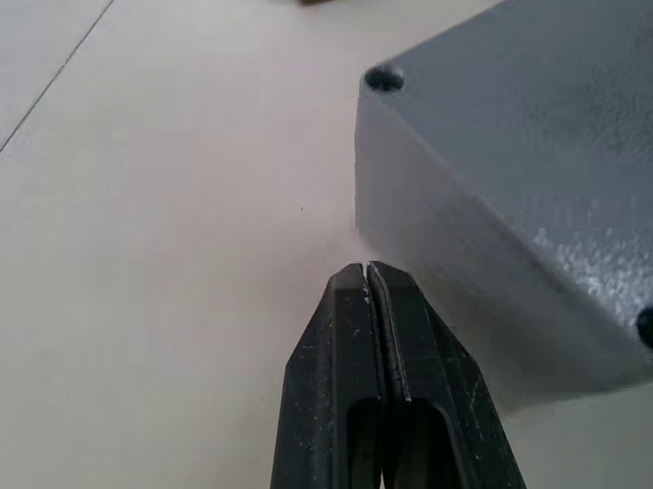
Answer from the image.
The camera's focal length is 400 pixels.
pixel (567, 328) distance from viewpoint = 7 cm
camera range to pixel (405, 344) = 6 cm
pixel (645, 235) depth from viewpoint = 6 cm
